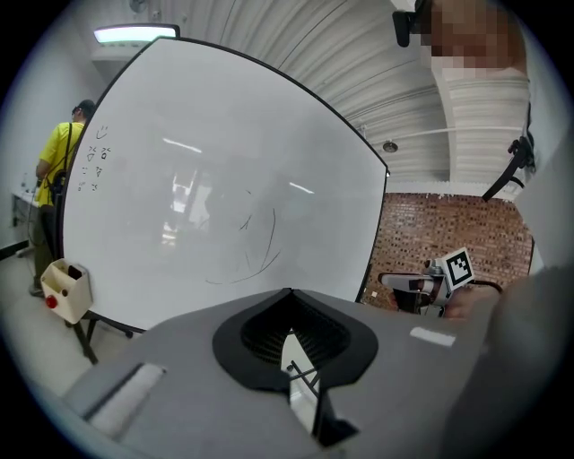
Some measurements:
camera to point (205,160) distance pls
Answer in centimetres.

Its depth is about 25.2 centimetres.

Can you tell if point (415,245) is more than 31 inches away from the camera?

yes

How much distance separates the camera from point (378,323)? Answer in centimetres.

It's about 5.7 centimetres away.

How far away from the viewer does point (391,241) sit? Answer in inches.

Around 83.7 inches.

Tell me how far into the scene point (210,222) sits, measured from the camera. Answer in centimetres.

Estimated at 27.6 centimetres.

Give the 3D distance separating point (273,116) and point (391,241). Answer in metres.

Around 2.656 metres.

